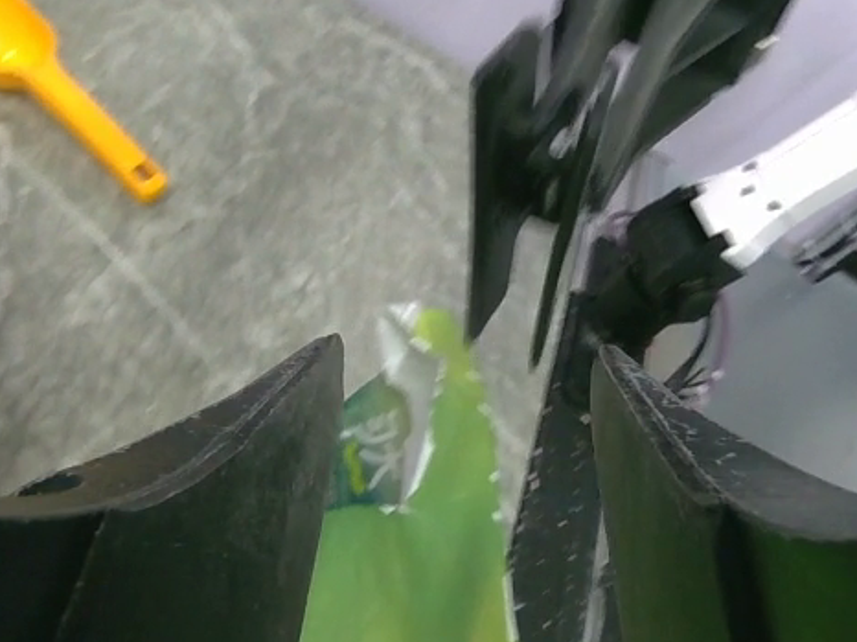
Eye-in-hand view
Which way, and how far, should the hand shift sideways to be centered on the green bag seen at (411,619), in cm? 2.3 cm left
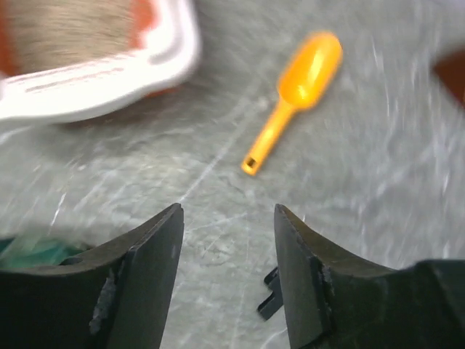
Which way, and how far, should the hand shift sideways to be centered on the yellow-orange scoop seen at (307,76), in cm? 9.9 cm right
